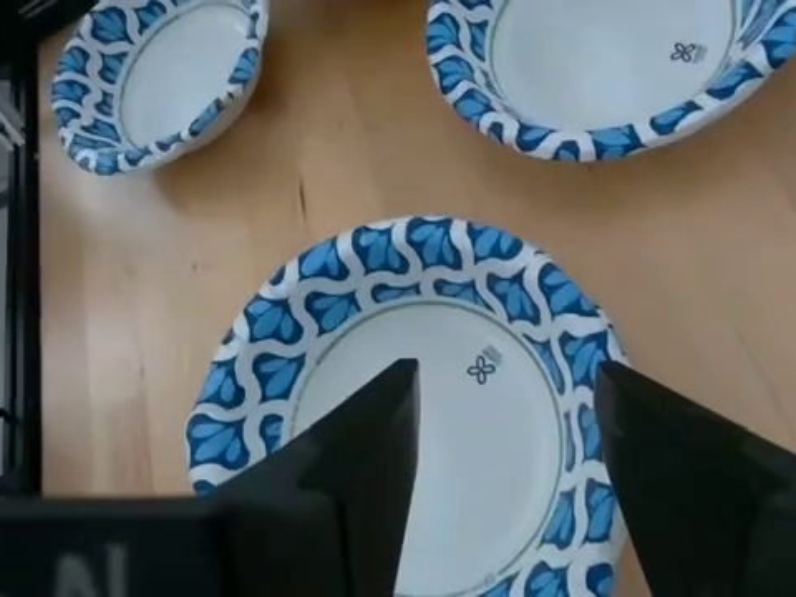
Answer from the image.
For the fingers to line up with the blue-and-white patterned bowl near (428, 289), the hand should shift 2.5 centimetres left.
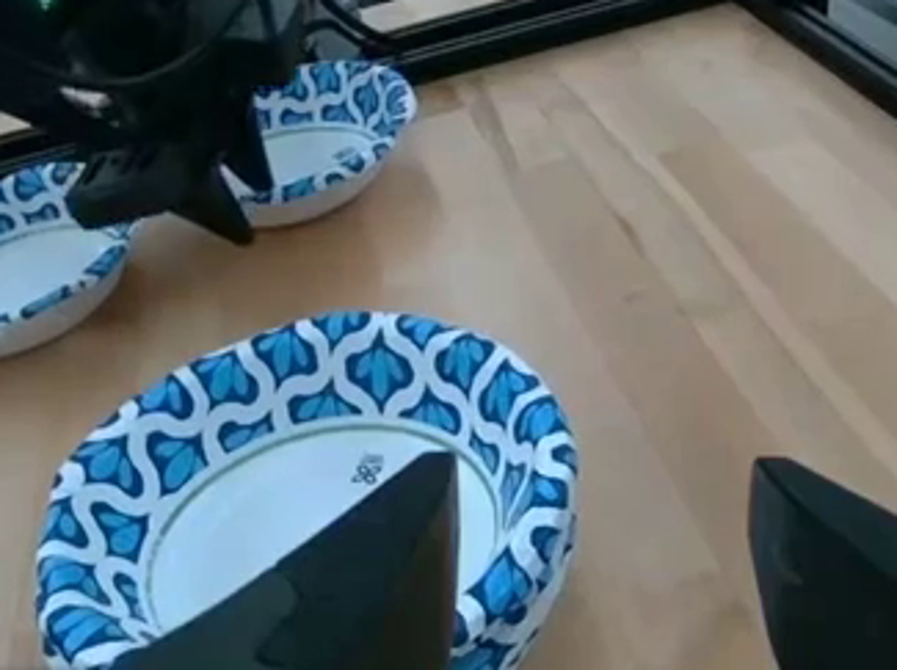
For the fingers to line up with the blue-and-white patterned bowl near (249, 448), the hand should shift 12.2 centimetres left.
